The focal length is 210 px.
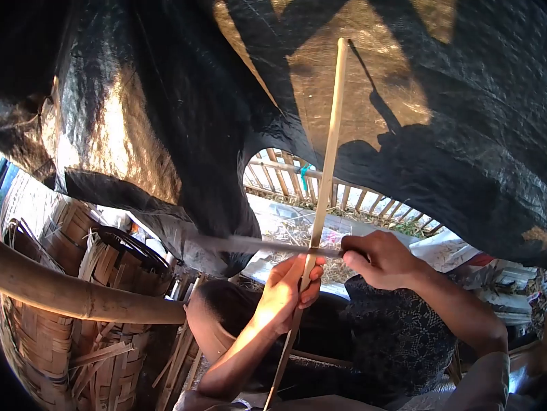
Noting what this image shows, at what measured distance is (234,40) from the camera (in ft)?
1.164

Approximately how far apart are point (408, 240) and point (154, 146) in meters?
1.290

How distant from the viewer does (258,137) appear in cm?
91.7

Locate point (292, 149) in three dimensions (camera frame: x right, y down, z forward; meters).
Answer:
(0.083, -0.251, 0.918)

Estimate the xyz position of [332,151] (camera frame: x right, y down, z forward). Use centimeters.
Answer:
(8.1, -7.3, 27.3)

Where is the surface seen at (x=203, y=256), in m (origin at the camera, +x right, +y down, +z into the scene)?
(-0.366, 0.267, 1.028)

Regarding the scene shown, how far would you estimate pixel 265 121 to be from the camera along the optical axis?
790 millimetres

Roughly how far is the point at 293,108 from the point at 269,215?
3.013 feet

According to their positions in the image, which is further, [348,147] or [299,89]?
[348,147]

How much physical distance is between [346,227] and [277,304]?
1.057 meters

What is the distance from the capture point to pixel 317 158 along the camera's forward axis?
0.782 meters

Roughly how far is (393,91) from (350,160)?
1.026 ft

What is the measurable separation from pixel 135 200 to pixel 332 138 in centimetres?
50.4

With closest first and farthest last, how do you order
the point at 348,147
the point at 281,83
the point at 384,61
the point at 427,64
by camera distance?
1. the point at 427,64
2. the point at 384,61
3. the point at 281,83
4. the point at 348,147

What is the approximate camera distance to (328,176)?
27.0cm

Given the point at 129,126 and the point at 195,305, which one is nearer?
the point at 195,305

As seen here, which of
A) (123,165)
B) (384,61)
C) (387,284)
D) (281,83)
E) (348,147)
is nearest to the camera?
(387,284)

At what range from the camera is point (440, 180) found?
508mm

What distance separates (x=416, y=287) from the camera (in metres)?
0.216

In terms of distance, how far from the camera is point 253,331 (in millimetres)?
238

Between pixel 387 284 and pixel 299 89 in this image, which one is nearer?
pixel 387 284

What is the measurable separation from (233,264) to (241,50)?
75.0 cm

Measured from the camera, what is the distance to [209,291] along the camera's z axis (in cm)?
30.2
